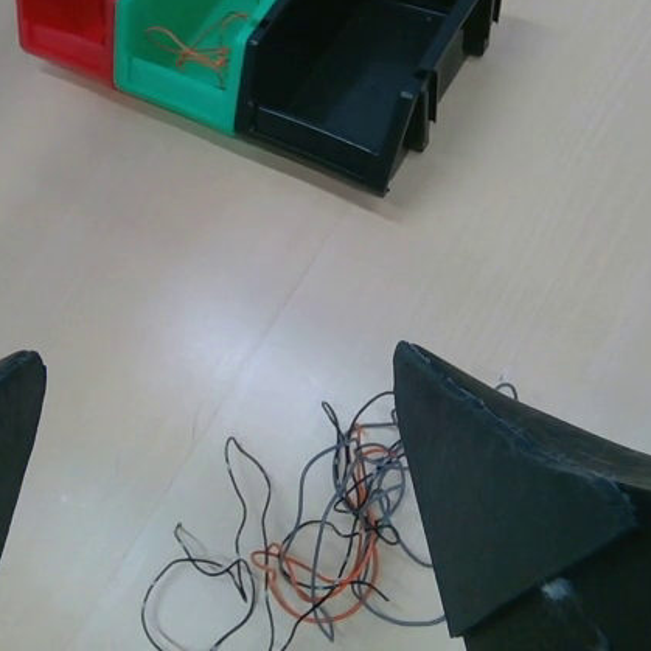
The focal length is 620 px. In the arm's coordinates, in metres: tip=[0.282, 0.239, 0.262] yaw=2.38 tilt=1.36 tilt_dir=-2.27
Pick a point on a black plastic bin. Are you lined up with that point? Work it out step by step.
Black plastic bin: at (367, 36)
Spot straight below the gripper: (346, 496)
Offset right in the image ≈ 0.050 m
Offset up in the image ≈ 0.329 m
Image right, in the arm's axes = (cos(yaw), sin(yaw)) = (cos(2.38), sin(2.38)) = (-0.724, 0.690)
Image up, in the arm's axes = (-sin(yaw), cos(yaw)) = (-0.690, -0.724)
Move = offset right · image right + offset up · image up = 0.050 · (-0.724, 0.690) + 0.329 · (-0.690, -0.724) = (-0.263, -0.204) m
Target = tip + move = (0.282, 0.239) + (-0.263, -0.204) = (0.019, 0.035) m
Length of the move = √((-0.263)² + (-0.204)²) = 0.333 m
Lined up (within 0.02 m)? 0.333 ≥ 0.02, so no
